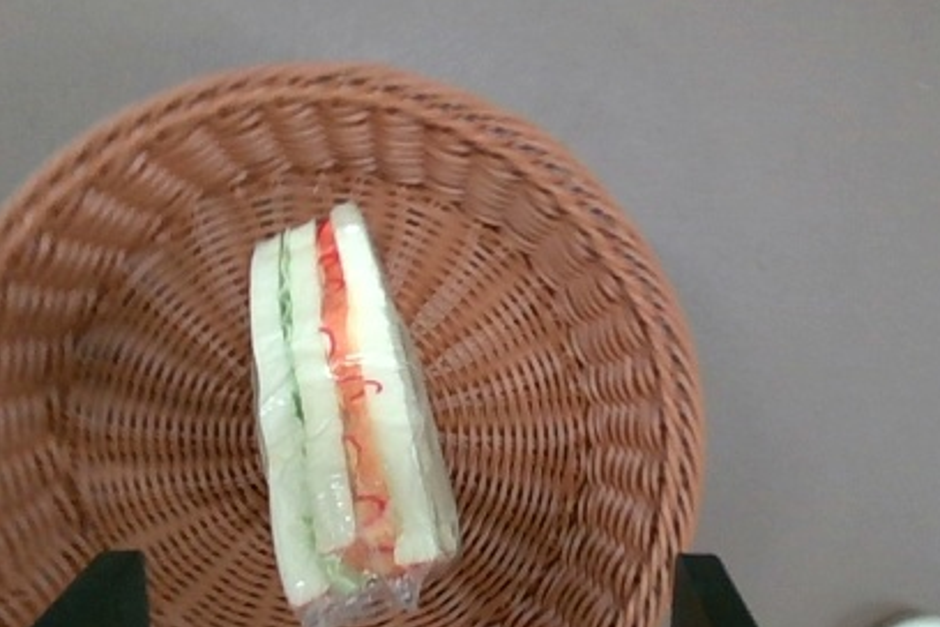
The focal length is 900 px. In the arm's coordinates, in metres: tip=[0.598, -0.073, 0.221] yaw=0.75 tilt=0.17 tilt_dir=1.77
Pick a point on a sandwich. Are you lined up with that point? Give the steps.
Sandwich: pixel (346, 404)
Where the gripper would land: (409, 439)
Gap right in the picture ≈ -0.020 m
Gap up in the picture ≈ 0.011 m
Picture right, in the arm's axes = (cos(yaw), sin(yaw)) = (cos(0.75), sin(0.75)) = (0.732, 0.682)
Picture up, in the arm's axes = (-sin(yaw), cos(yaw)) = (-0.682, 0.732)
Move = gap right × picture right + gap up × picture up = -0.020 × (0.732, 0.682) + 0.011 × (-0.682, 0.732) = (-0.022, -0.006) m
New position = tip + move = (0.598, -0.073) + (-0.022, -0.006) = (0.576, -0.079) m
Distance to move = √((-0.022)² + (-0.006)²) = 0.023 m
Lined up (within 0.02 m)? 0.023 ≥ 0.02, so no
